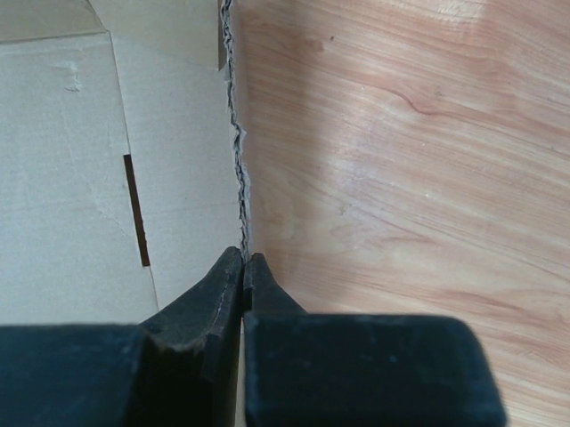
Quick one: depth of the point at (x=223, y=259)? Use mm. Leave out the unit. 128
Does the gap between the lens and the point at (x=175, y=324) exceed 170 mm? No
What's the camera's distance to the point at (x=484, y=189)? Use mm. Leave out the unit. 199
